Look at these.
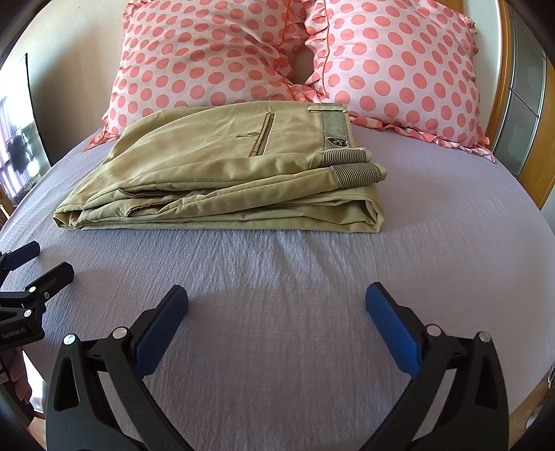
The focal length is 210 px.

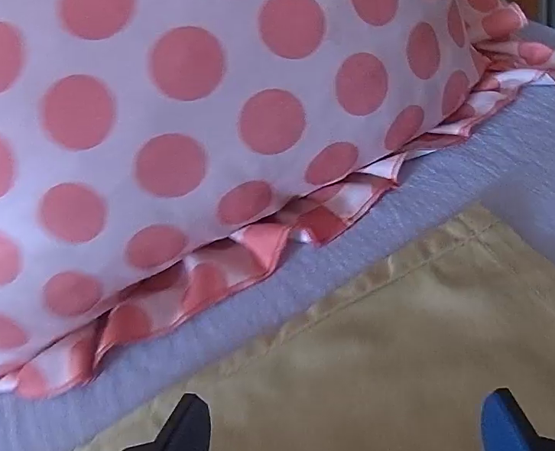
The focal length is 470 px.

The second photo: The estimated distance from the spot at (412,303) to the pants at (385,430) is 57 mm.
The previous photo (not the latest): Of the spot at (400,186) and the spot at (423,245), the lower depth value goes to the spot at (423,245).
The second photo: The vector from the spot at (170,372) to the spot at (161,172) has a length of 90 mm.
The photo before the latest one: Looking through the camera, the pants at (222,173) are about 139 mm away.
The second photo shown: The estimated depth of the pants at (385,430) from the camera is 153 mm.
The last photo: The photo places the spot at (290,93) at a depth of 184 mm.
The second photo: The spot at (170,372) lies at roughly 204 mm from the camera.
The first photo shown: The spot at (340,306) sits 110 mm from the camera.
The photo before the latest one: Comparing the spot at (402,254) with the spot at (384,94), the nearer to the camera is the spot at (402,254).
